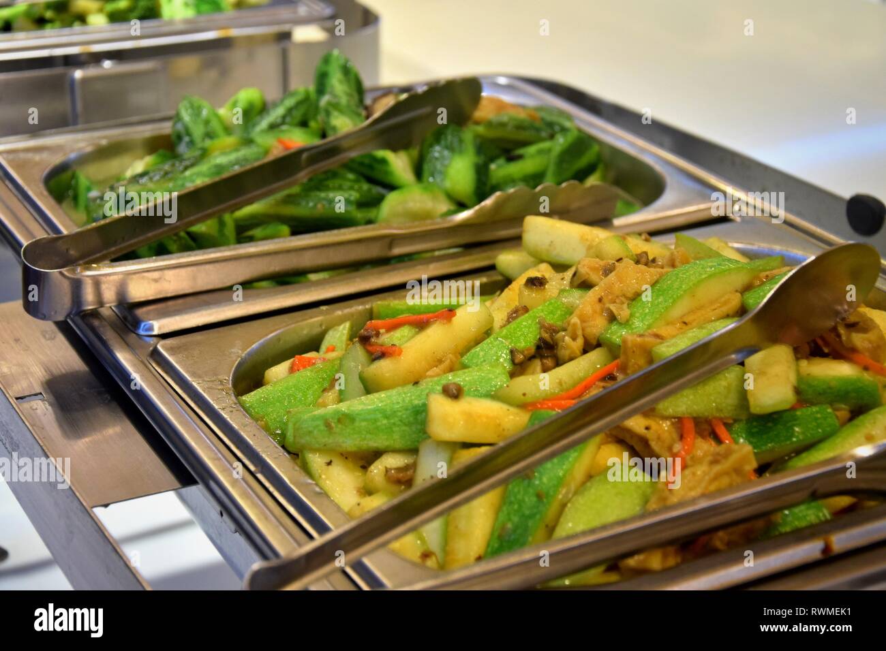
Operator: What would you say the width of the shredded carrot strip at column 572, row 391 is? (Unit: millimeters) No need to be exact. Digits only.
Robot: 4
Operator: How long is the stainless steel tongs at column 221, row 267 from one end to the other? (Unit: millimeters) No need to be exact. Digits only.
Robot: 259
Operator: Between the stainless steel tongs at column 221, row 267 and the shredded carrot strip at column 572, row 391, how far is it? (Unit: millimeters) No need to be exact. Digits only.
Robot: 181
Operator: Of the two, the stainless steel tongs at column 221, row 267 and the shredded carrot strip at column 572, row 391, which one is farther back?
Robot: stainless steel tongs
